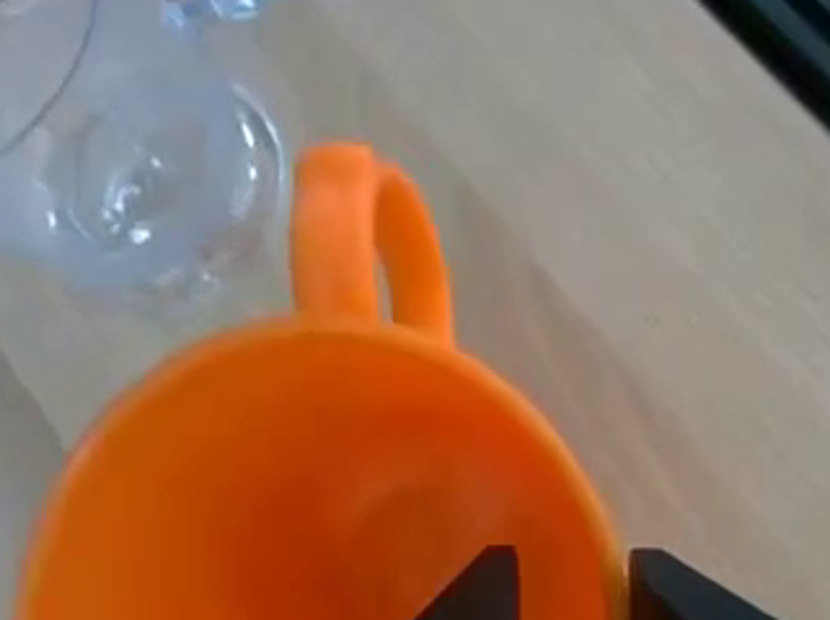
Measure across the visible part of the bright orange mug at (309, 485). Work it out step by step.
Actual span ≈ 7.3 cm
Edge pixels: (97, 425), (624, 574)
Span in the image = sqrt((624 - 97)^2 + (574 - 425)^2) = 548 px
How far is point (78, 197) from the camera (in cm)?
22.6
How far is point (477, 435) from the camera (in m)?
0.124
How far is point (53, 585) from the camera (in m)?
0.116
